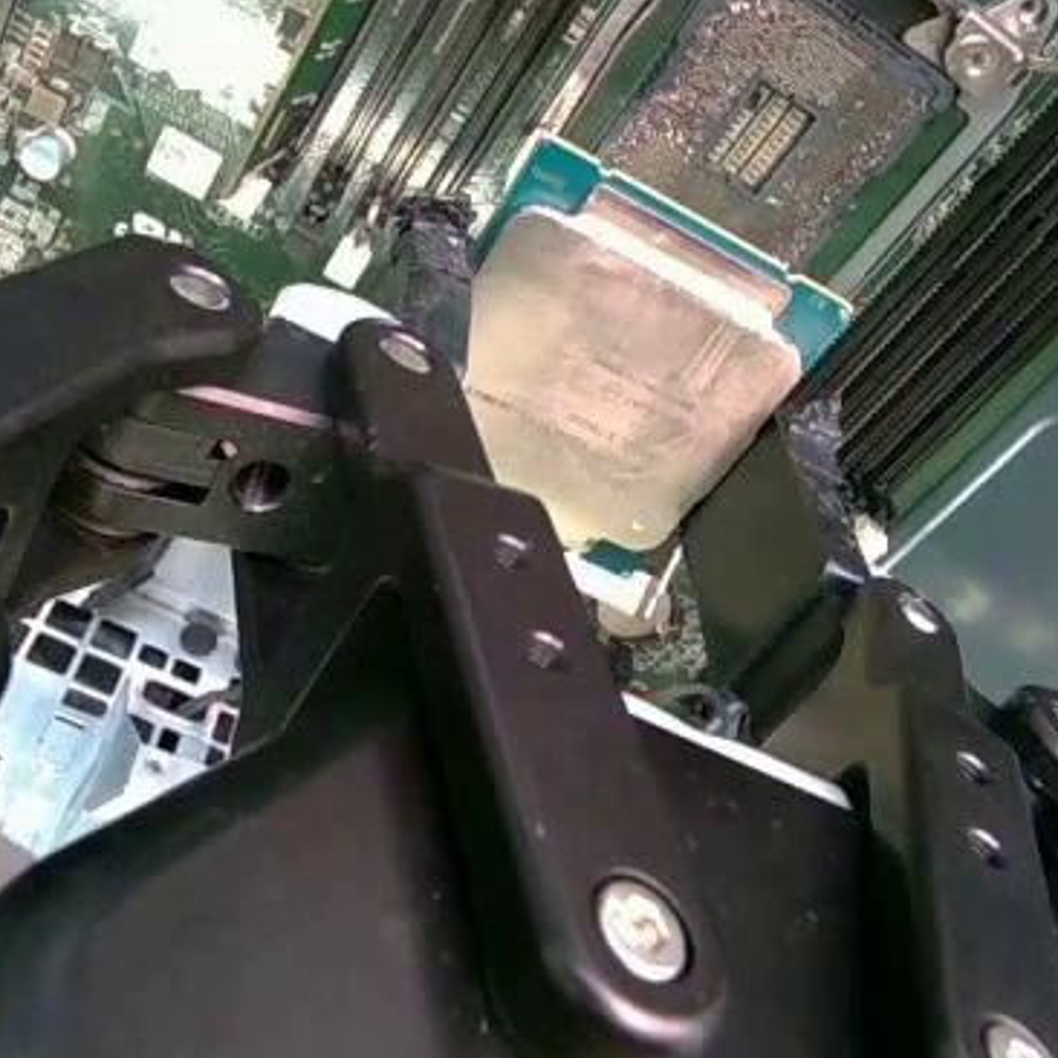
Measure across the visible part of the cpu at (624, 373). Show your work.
Physical span ≈ 4.2 cm
Edges: (471, 284), (746, 444)
Span in pixels = sqrt((746 - 471)^2 + (444 - 284)^2) = 318 px
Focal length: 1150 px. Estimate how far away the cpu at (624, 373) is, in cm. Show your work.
Depth = focal length * physical span / span in pixels = 1150 * 4.2 / 318 = 15.2 cm
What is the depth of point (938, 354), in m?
0.252
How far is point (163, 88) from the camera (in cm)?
22.7
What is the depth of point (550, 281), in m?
0.138
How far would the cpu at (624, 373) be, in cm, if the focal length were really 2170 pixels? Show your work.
Depth = focal length * physical span / span in pixels = 2170 * 4.2 / 318 = 28.7 cm
